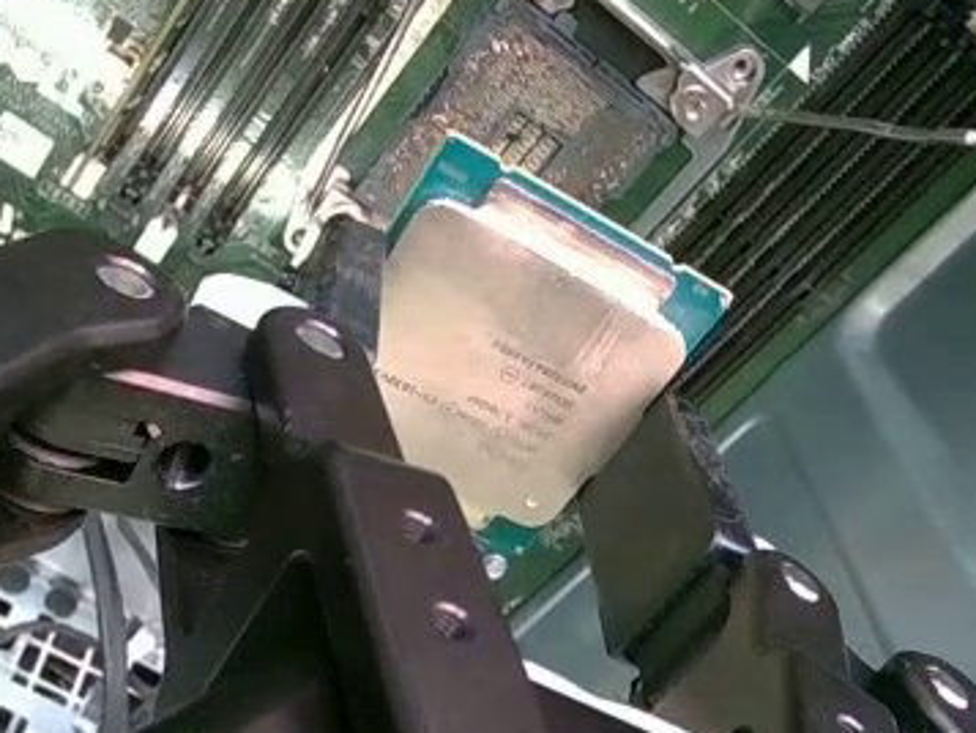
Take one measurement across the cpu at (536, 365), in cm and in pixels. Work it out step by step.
Physical size ≈ 4.2 cm
Edges: (381, 273), (632, 423)
Size in the image = √((632 - 381)² + (423 - 273)²) = 292 px
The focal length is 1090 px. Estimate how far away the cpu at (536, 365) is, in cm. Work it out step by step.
Depth = focal length × physical size / size in the image = 1090 × 4.2 / 292 = 15.7 cm
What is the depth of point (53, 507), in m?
0.10
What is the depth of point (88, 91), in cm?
24.8
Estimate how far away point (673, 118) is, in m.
0.24
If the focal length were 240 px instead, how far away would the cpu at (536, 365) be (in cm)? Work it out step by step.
Depth = focal length × physical size / size in the image = 240 × 4.2 / 292 = 3.5 cm
